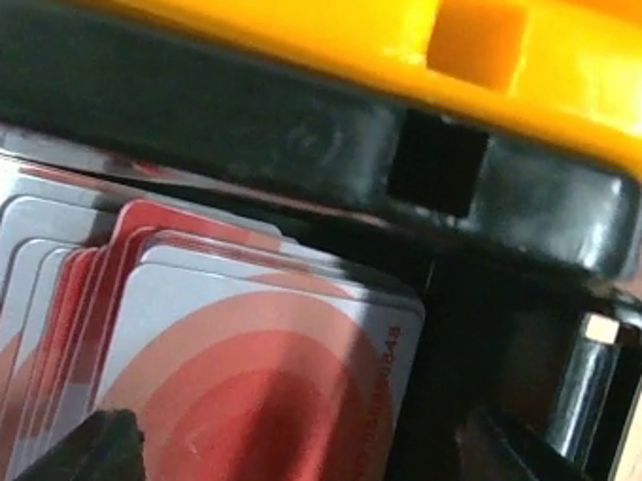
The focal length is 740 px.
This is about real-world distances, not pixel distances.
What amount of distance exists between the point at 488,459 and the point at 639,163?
41 mm

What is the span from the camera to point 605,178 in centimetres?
6.1

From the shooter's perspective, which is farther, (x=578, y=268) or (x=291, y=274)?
(x=291, y=274)

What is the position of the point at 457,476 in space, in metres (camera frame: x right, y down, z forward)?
(0.018, 0.032, 0.103)

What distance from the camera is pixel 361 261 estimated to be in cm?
10.7

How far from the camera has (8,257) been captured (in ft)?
0.323

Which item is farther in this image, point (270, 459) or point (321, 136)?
point (270, 459)

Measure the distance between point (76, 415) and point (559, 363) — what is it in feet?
0.209

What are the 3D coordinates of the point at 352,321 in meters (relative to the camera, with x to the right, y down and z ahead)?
(0.004, 0.011, 0.107)

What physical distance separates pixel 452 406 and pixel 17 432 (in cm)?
6.0

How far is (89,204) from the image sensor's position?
100 mm

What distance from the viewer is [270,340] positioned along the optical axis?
0.103 m

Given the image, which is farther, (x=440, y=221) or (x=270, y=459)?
(x=270, y=459)

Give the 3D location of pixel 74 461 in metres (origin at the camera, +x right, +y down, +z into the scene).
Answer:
(-0.026, 0.023, 0.078)

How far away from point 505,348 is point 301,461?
0.033 meters

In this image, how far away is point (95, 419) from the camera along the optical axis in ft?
0.294

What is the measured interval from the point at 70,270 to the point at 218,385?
0.026 meters

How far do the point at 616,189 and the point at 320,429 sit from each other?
0.062m

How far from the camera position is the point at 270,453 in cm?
10.7

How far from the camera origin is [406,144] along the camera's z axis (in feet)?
0.192

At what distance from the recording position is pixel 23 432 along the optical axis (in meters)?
0.101
